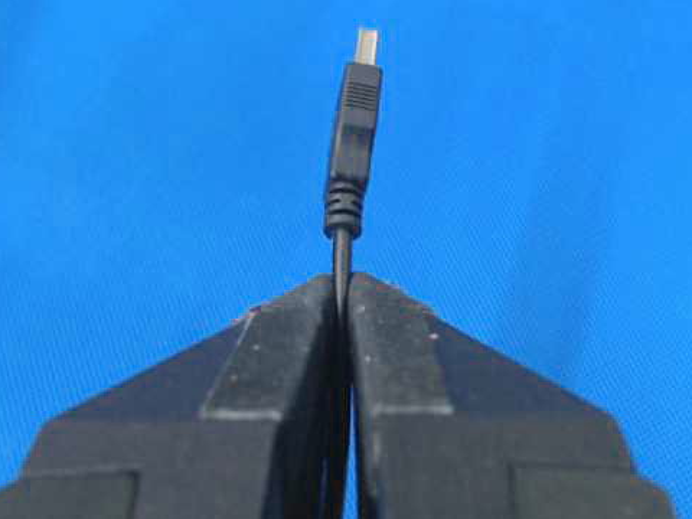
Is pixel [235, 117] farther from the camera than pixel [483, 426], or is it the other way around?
pixel [235, 117]
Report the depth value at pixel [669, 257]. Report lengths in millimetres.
256
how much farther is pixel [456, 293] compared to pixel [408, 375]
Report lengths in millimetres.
154
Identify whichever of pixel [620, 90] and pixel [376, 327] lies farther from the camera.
pixel [620, 90]
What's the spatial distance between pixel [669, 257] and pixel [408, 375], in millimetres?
182
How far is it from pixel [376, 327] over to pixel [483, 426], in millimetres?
38
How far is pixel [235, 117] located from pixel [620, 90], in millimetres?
117
